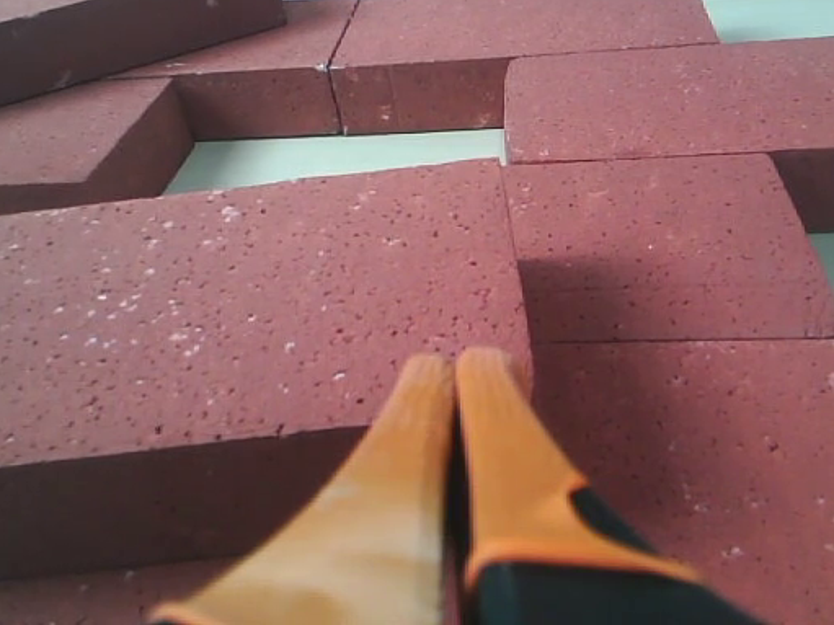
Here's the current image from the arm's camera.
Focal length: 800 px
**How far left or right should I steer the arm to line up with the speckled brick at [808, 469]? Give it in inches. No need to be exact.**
4 inches right

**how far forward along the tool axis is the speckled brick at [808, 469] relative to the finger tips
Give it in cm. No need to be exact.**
~10 centimetres

